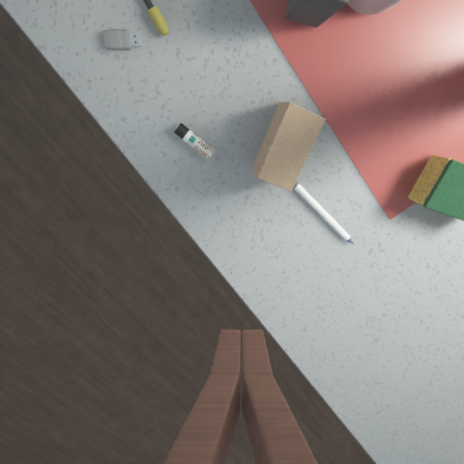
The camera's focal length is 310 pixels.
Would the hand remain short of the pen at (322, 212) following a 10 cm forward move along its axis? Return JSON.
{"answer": true}
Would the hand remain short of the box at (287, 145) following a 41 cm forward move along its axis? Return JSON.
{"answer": false}
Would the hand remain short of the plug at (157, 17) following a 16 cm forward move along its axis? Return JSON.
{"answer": true}
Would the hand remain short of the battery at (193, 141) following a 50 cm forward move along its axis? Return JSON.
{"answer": false}
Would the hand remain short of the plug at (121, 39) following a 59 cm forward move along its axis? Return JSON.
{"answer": false}
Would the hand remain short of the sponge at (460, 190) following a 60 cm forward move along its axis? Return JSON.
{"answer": false}
